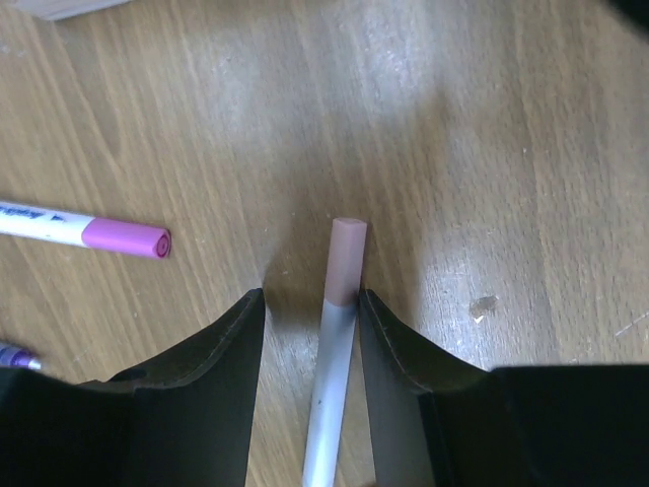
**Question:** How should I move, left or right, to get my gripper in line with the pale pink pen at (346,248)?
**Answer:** I'm going with right.

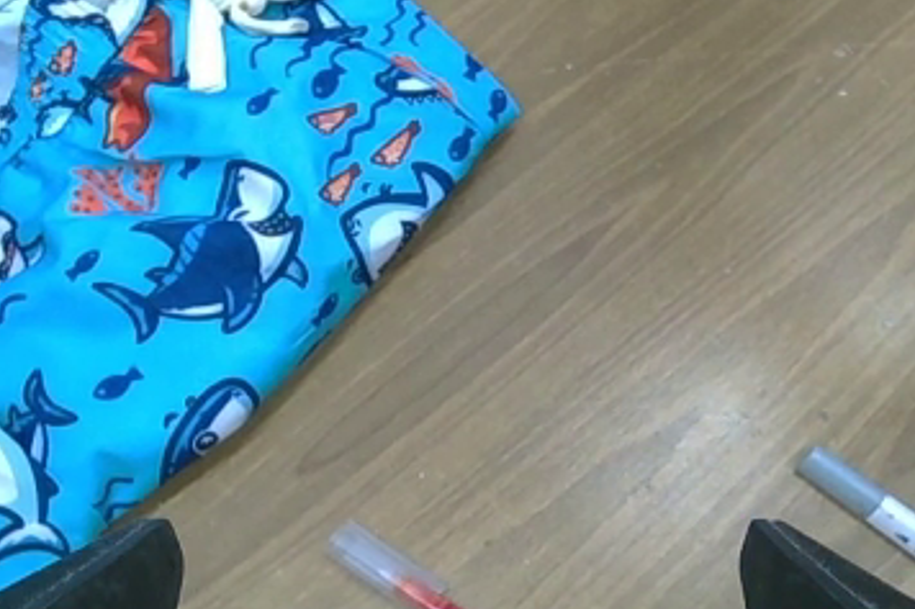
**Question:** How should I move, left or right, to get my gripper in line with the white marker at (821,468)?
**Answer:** I'm going with right.

